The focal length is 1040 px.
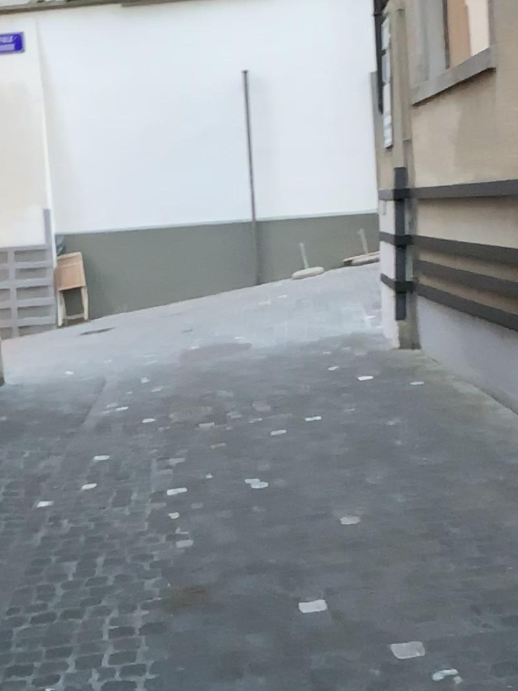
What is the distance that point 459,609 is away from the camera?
3.40m

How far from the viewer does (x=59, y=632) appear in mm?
3556

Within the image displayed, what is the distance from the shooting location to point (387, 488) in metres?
4.74

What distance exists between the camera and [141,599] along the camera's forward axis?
3.78 m

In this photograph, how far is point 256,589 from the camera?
12.3 ft
